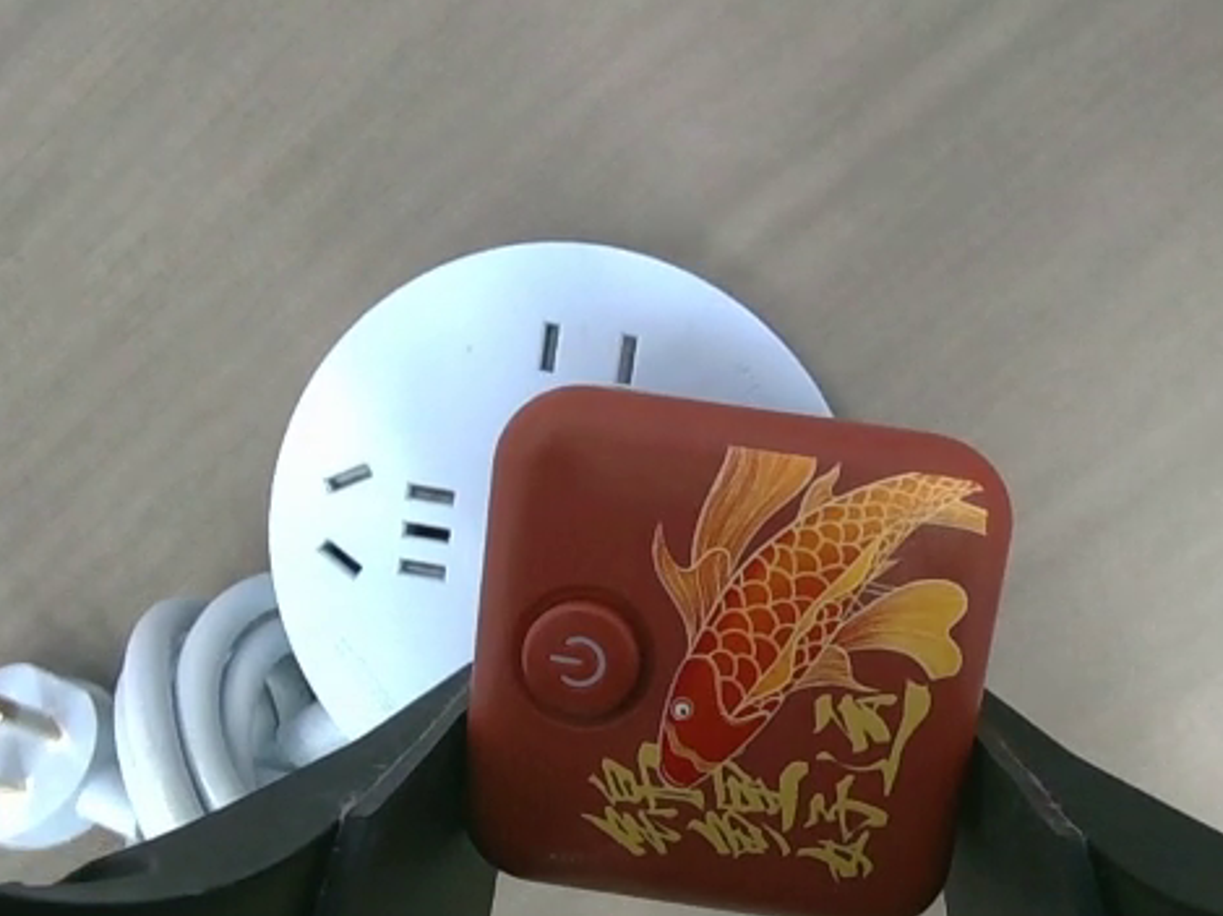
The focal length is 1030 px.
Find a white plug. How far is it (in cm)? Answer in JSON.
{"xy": [16, 763], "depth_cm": 20.8}
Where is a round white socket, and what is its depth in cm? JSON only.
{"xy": [400, 421], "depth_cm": 17.8}
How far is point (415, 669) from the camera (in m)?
0.18
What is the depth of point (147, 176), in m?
0.21
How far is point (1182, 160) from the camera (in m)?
0.18
